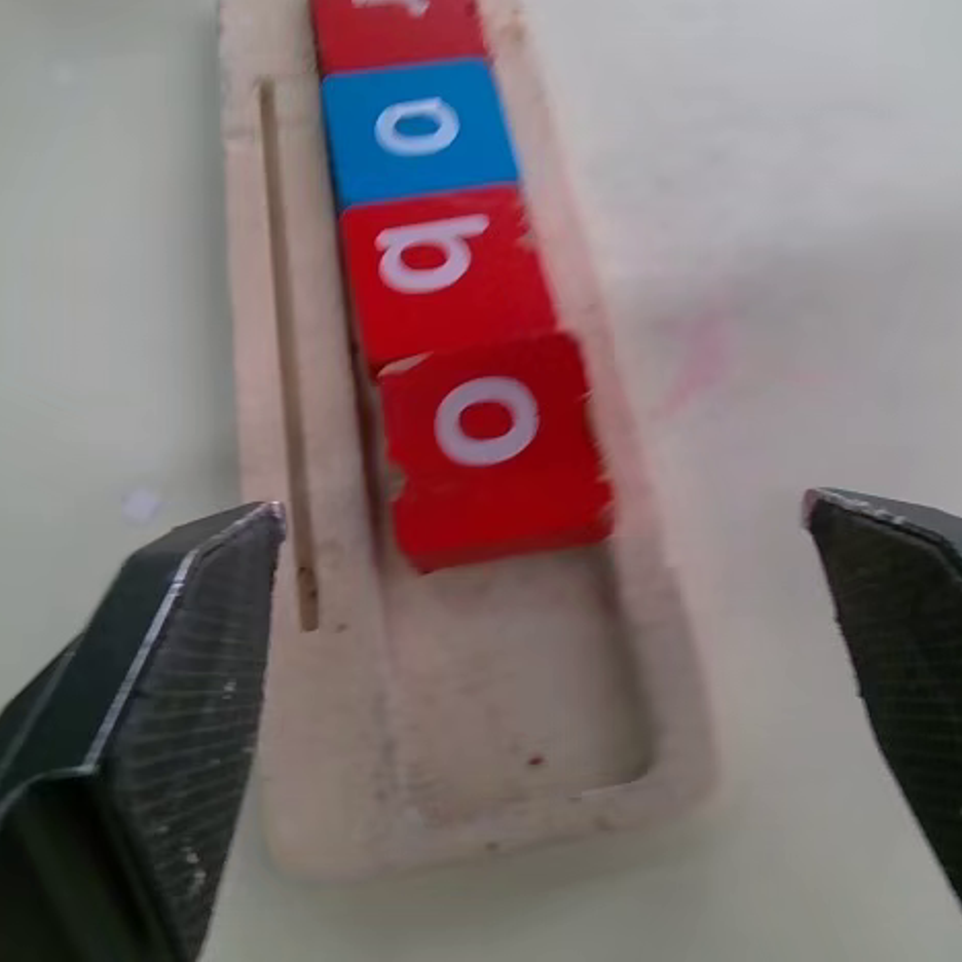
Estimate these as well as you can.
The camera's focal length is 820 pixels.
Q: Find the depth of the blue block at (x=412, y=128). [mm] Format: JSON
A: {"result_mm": 144}
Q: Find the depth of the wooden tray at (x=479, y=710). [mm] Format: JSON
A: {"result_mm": 114}
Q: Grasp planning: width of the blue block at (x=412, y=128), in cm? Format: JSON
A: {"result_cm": 3.1}
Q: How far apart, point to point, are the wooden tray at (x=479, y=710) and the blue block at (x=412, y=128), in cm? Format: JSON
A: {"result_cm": 10.0}
